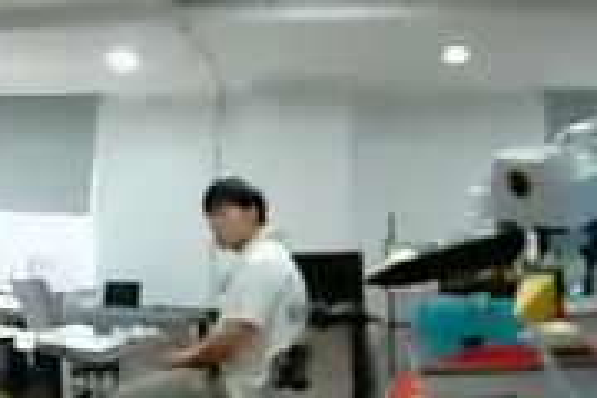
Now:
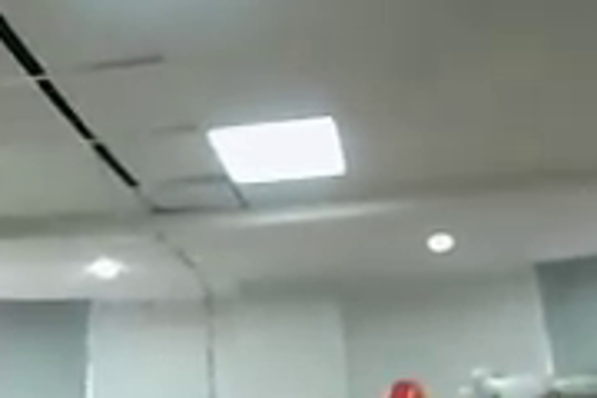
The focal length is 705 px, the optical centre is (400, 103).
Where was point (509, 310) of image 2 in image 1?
[511, 132]
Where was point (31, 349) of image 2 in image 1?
[39, 145]
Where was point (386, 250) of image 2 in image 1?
[402, 58]
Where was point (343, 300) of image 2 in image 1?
[353, 105]
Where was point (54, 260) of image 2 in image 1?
[72, 52]
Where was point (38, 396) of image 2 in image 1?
[43, 191]
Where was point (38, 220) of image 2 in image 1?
[62, 9]
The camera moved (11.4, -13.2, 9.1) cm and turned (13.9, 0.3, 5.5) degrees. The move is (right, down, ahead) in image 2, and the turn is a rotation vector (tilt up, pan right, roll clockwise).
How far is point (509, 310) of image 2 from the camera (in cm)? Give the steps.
Match in image 1: (511, 132)
Lens distortion: too large to triangulate
Estimated depth: about 529.7 cm
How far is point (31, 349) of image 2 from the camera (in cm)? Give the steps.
Match in image 1: (39, 145)
Lens distortion: too large to triangulate
Estimated depth: about 516.0 cm
